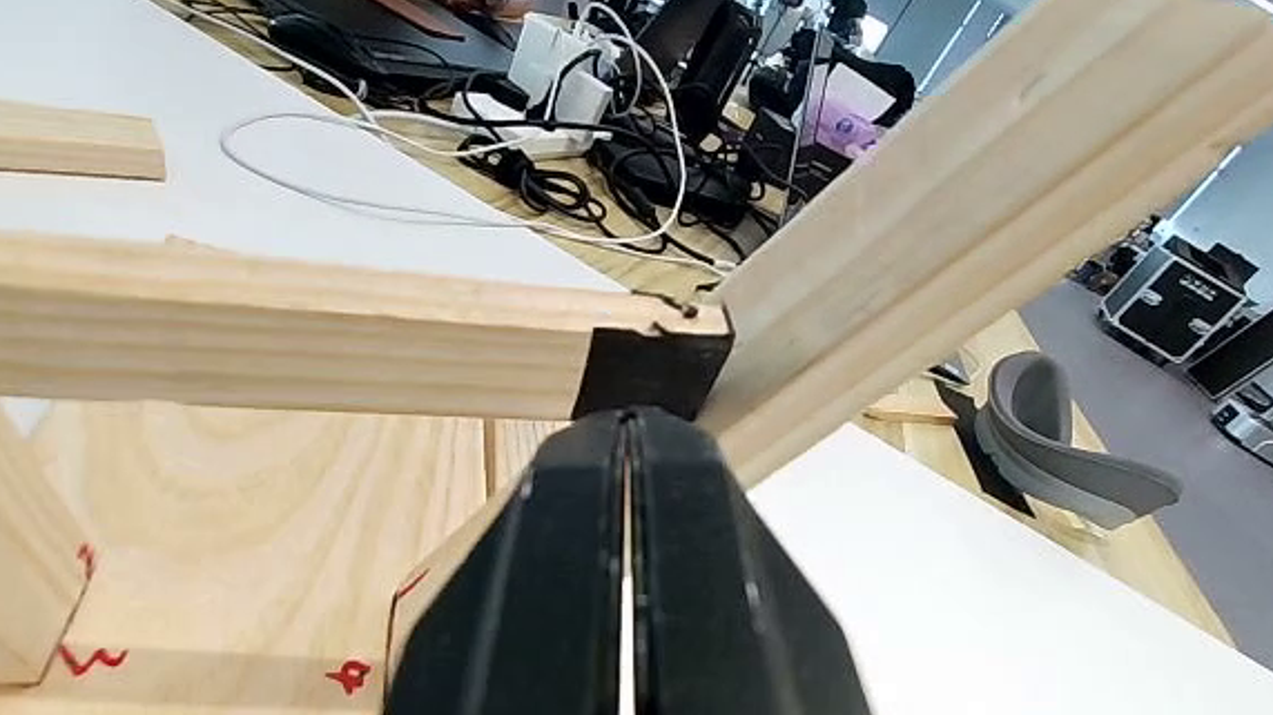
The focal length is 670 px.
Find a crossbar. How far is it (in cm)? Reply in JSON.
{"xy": [253, 330], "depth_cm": 10.2}
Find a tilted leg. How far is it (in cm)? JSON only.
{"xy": [986, 190], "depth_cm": 9.9}
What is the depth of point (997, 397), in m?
0.589
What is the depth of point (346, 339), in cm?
10.6
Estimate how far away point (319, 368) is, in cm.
10.9
